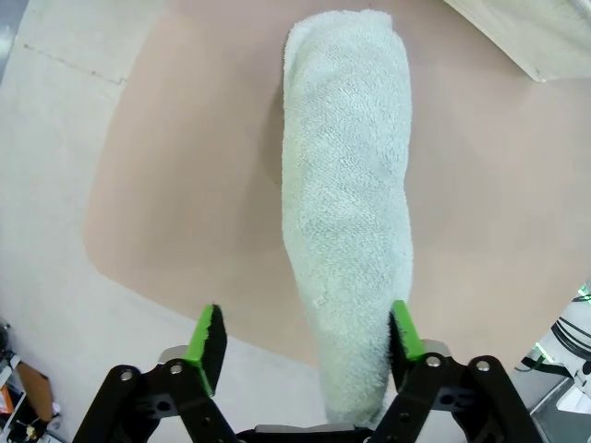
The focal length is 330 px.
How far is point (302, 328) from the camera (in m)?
0.34
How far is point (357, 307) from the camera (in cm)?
13.3
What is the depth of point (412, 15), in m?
0.22
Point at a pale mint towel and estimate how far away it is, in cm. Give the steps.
Location: (345, 76)
Endpoints: (282, 218), (408, 217)
Size in the image = √((408 - 282)² + (218 - 217)²) = 126 px
Physical size ≈ 6.2 cm
Distance from the camera = focal length · physical size / size in the image = 330 · 6.2 / 126 = 16.2 cm
